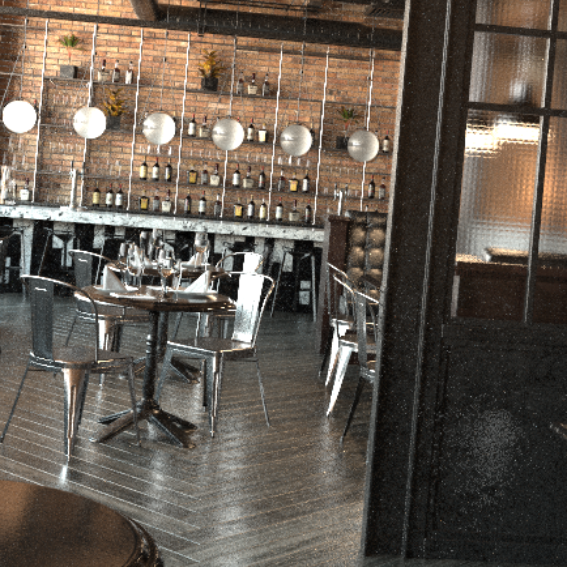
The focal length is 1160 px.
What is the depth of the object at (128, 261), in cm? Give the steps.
Endpoints: (125, 241), (129, 285)
Physical size: about 24.0 cm
Apparent size = sqrt((129 - 125)^2 + (285 - 241)^2) = 44 px
Depth = focal length * physical size / apparent size = 1160 * 24.0 / 44 = 632.7 cm
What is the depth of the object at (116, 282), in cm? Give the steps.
Endpoints: (106, 266), (135, 291)
Physical size: about 20.4 cm
Apparent size = sqrt((135 - 106)^2 + (291 - 266)^2) = 38 px
Depth = focal length * physical size / apparent size = 1160 * 20.4 / 38 = 622.7 cm
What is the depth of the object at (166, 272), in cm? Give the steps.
Endpoints: (163, 245), (170, 290)
Physical size: about 23.8 cm
Apparent size = sqrt((170 - 163)^2 + (290 - 245)^2) = 46 px
Depth = focal length * physical size / apparent size = 1160 * 23.8 / 46 = 600.2 cm
